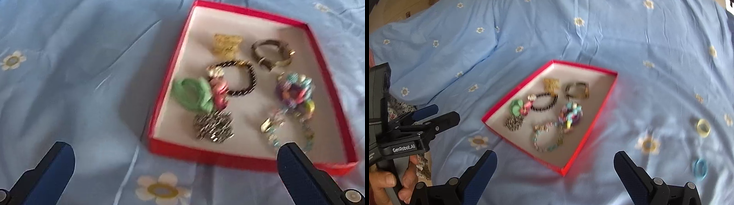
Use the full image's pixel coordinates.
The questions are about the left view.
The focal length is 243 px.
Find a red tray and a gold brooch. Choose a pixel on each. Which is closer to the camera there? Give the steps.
Red tray: at (171, 72), depth ≈ 28.1 cm
Gold brooch: at (226, 43), depth ≈ 32.6 cm
Compare the depths: 28.1 < 32.6
Closer to the camera: red tray
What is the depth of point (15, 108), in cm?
26.3
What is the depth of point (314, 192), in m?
0.07
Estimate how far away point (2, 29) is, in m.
0.39
